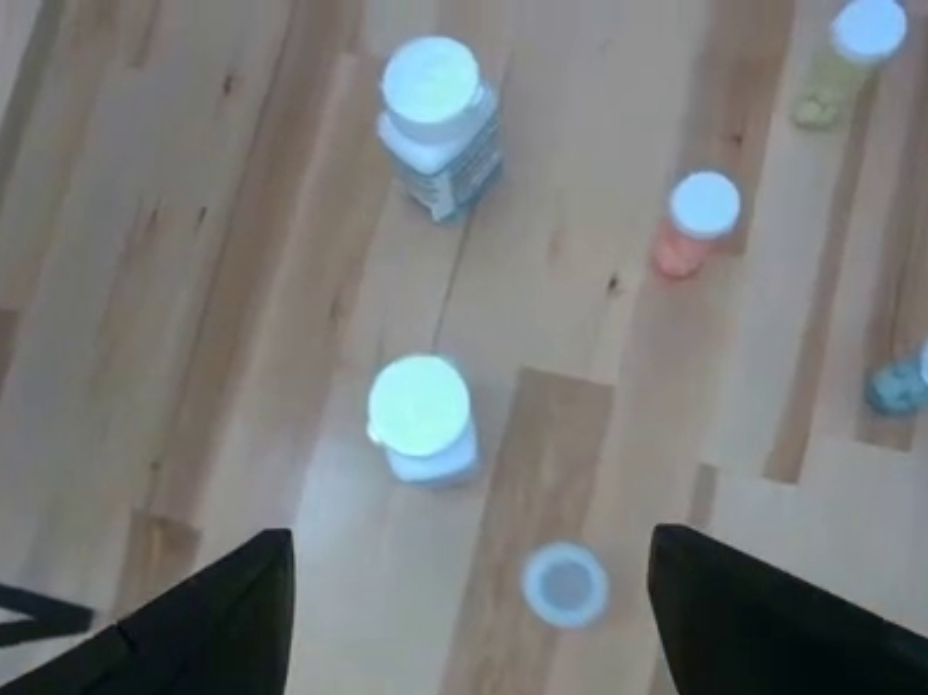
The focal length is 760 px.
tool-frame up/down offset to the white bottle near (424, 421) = down: 4 cm
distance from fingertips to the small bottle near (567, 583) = 20 cm
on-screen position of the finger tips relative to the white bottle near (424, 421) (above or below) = below
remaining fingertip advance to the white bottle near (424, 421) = 17 cm
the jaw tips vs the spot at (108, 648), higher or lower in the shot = higher
